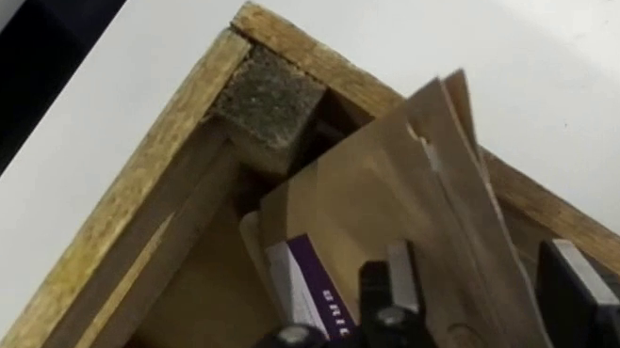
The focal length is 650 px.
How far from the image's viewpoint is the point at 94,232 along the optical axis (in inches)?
6.63

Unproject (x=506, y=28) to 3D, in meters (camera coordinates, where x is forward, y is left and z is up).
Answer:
(0.325, -0.100, 0.074)

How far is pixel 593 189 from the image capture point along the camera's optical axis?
12.46 inches

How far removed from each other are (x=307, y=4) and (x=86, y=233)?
19.3 centimetres

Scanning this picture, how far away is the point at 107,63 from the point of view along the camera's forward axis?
1.043 ft

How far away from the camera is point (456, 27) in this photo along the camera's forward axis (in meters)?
0.324

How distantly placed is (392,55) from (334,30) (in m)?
0.031

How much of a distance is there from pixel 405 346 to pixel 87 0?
0.923ft

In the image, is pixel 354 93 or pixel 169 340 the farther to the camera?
pixel 169 340

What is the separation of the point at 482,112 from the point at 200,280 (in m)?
0.160

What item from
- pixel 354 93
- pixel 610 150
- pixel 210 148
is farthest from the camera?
pixel 610 150

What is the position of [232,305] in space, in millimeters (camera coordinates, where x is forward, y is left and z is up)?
(301, 36, -61)

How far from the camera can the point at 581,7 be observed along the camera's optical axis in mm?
327

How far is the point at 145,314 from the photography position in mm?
292

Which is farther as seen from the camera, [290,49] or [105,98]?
[105,98]

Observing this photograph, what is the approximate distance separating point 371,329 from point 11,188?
242mm

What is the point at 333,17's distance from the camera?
32.3cm

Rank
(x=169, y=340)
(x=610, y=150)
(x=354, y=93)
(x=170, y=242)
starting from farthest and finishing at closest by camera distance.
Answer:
(x=610, y=150) > (x=169, y=340) > (x=170, y=242) > (x=354, y=93)

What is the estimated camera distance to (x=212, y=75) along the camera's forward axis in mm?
174

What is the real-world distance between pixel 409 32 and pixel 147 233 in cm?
18.3

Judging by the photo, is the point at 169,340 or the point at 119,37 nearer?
the point at 169,340

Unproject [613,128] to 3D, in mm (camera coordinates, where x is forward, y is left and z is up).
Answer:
(321, -155, 23)

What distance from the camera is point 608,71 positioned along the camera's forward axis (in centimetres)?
32.4
